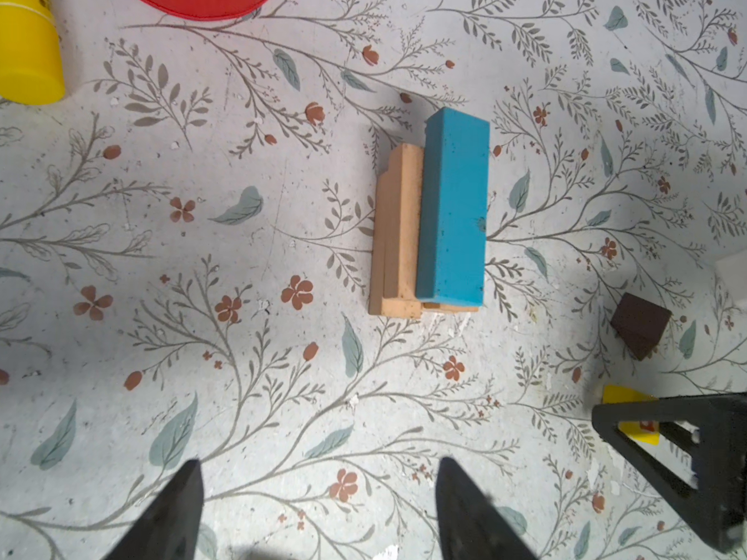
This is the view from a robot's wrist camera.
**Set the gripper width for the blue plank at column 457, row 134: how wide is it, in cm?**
3.3 centimetres

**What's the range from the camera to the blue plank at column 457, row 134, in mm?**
186 millimetres

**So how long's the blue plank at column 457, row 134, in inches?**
3.6 inches

